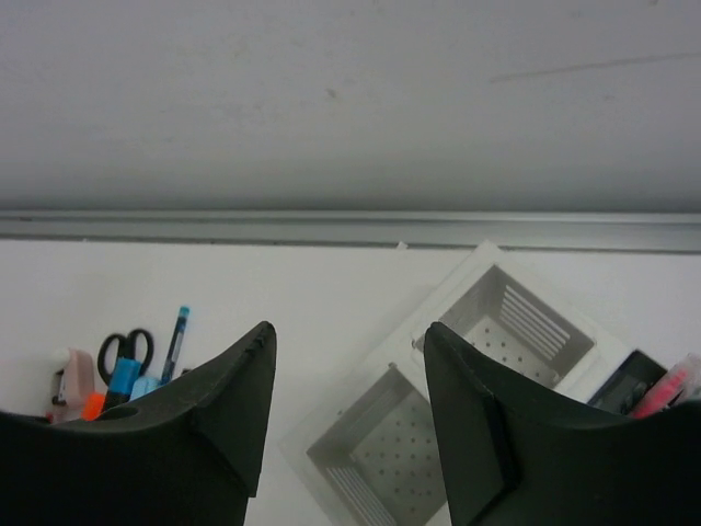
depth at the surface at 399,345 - 27 cm
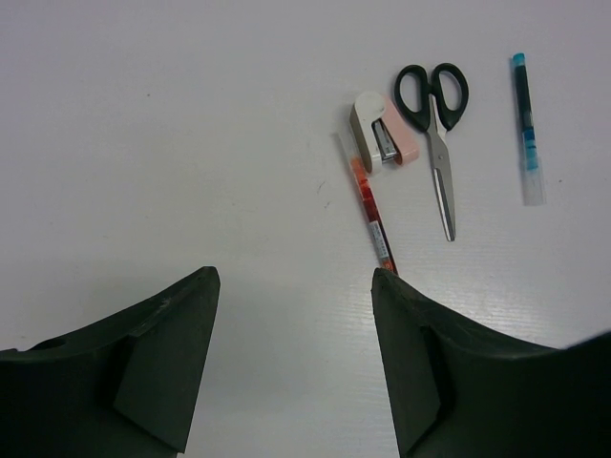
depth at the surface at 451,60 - 34 cm
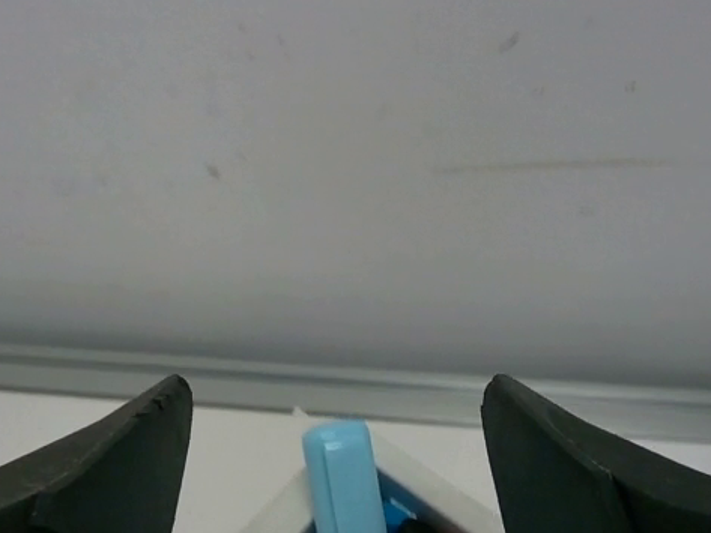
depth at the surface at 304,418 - 38 cm
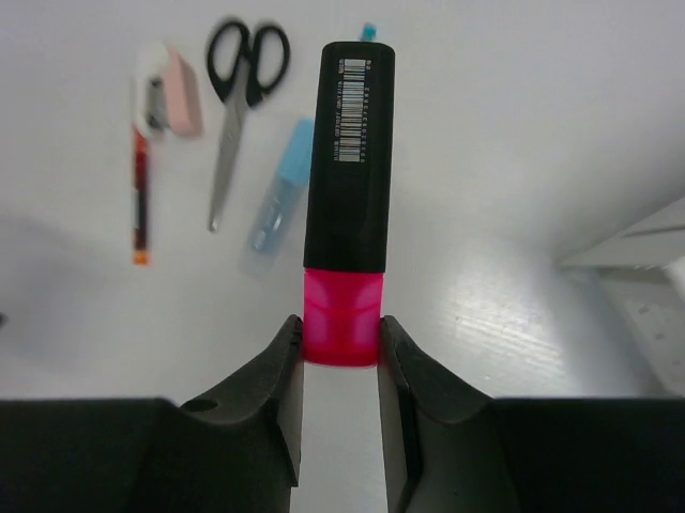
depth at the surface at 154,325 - 32 cm
